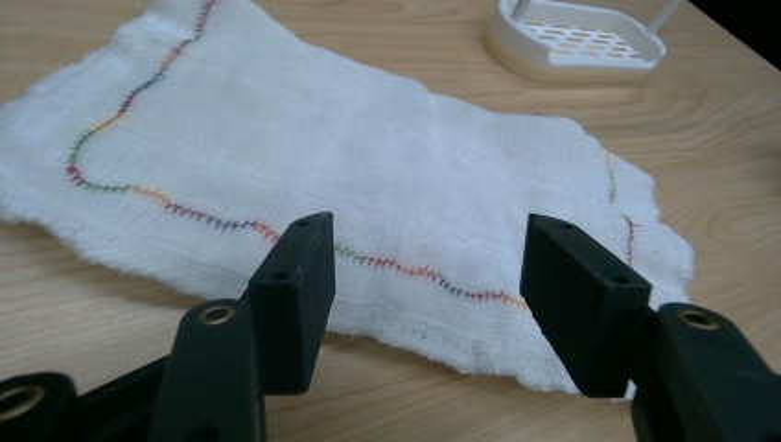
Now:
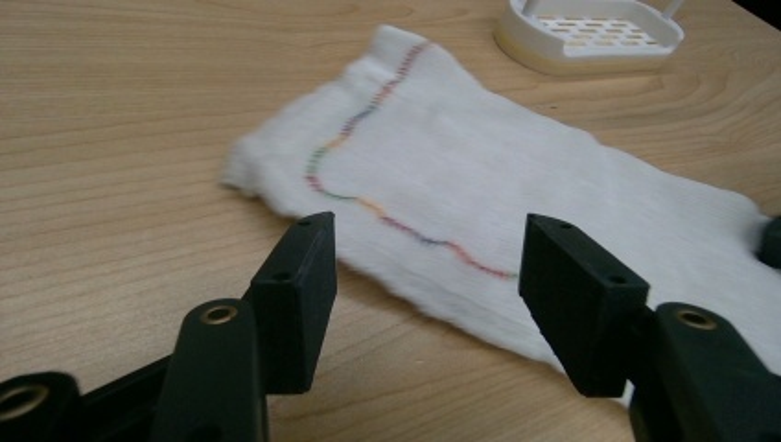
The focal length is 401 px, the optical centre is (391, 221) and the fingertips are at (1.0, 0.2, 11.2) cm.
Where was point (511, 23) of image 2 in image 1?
[498, 25]
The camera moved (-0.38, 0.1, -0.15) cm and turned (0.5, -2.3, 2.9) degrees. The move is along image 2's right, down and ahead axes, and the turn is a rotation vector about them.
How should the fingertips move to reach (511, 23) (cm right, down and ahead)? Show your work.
Same point in image 1: (498, 25)
Lens distortion: small
With the camera's turn undone = (498, 25) rotated by (-0.5, 2.3, -2.9) degrees = (505, 22)
Shift in x = 505 − 511 = -6 px, too small to triangulate
Estimated depth ≈ 26.6 cm
Right of the camera ≈ 8.0 cm
Down from the camera ≈ -13.3 cm
Offset = (right, down, depth) − fingertips = (8.0, -13.3, 26.6) − (1.0, 0.2, 11.2) = (7.0, -13.5, 15.4) cm
Would the fingertips close on that exact spot? no
